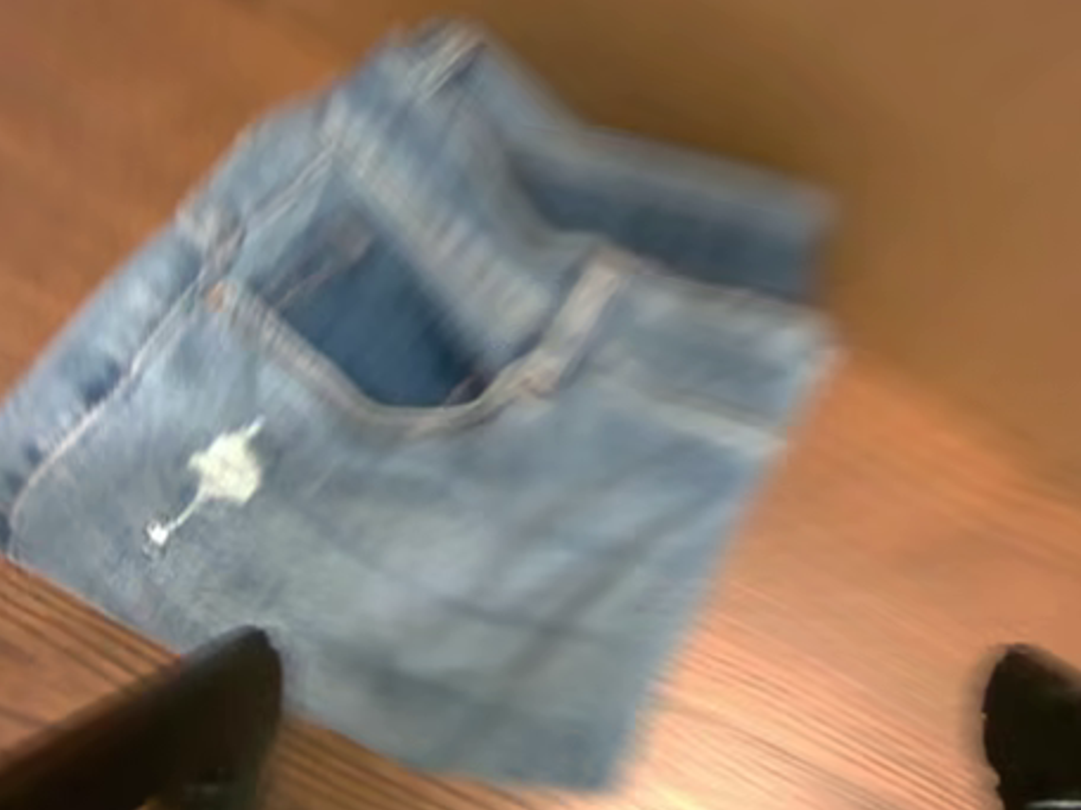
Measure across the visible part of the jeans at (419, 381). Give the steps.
Physical span ~ 19.1 cm
Opposite edges: (150, 244), (724, 537)
Span in the image = sqrt((724 - 150)**2 + (537 - 244)**2) = 644 px
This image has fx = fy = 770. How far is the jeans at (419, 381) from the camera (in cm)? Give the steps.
Depth = focal length * physical span / span in the image = 770 * 19.1 / 644 = 22.8 cm
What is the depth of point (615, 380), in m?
0.25
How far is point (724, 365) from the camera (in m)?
0.25
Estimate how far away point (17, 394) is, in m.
0.21
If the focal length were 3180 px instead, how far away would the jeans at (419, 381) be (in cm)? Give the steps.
Depth = focal length * physical span / span in the image = 3180 * 19.1 / 644 = 94.3 cm
